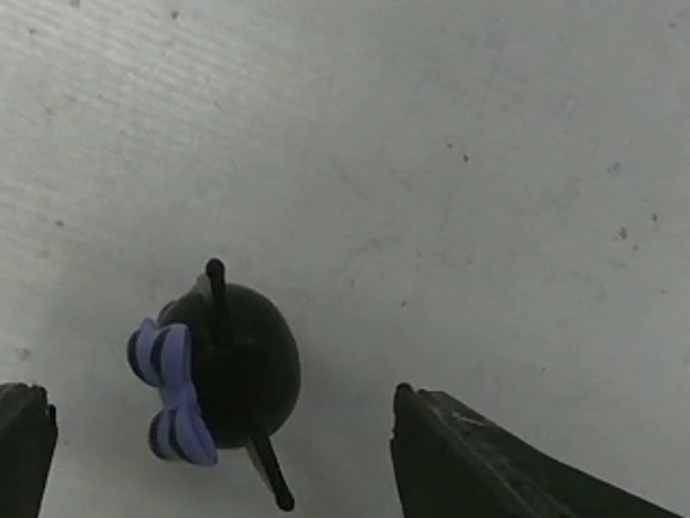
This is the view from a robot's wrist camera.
The actual distance between the surface at (585, 35) and the surface at (473, 418) is close to 14.0 cm.
The surface at (585, 35) sits 23.3 cm from the camera.
The surface at (510, 170) is at a depth of 23.1 cm.
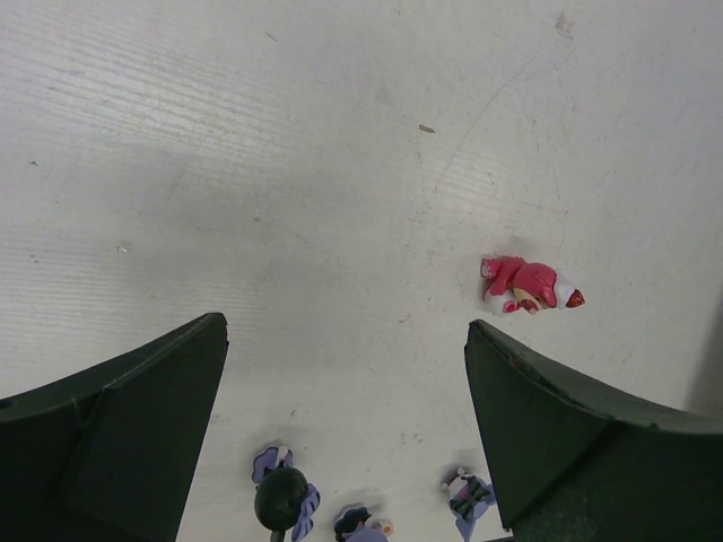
The actual distance between the surface at (207, 129) and the surface at (380, 513) is close to 31.3 cm.
The surface at (417, 247) sits 30.9 cm from the camera.
The surface at (380, 513) is at a depth of 35.9 cm.
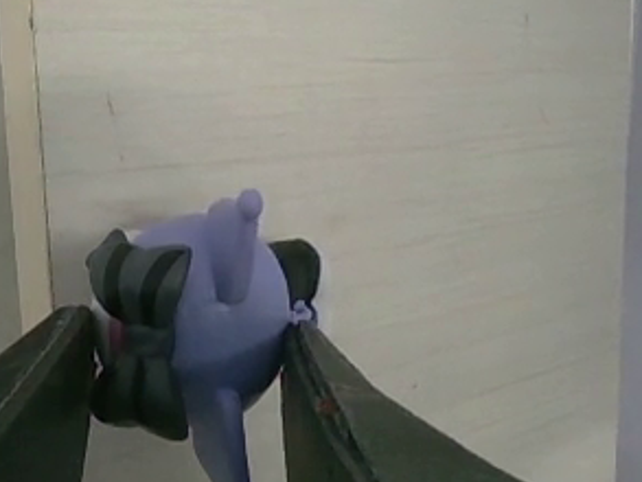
The actual distance between the surface at (362, 3) and the surface at (380, 246) is close to 5.9 cm.
The surface at (380, 246) sits 21.7 cm from the camera.
The surface at (134, 476) is at a depth of 17.4 cm.
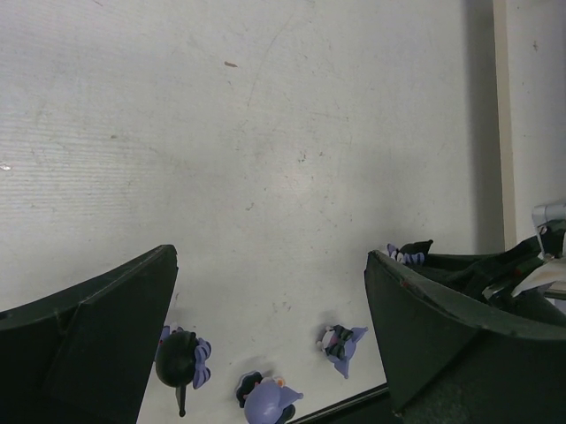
The actual distance between the surface at (268, 57) and the surface at (392, 343) is close to 30.2 cm.
The surface at (552, 161) sits 54.4 cm from the camera.
The surface at (416, 69) is at a depth of 46.3 cm.
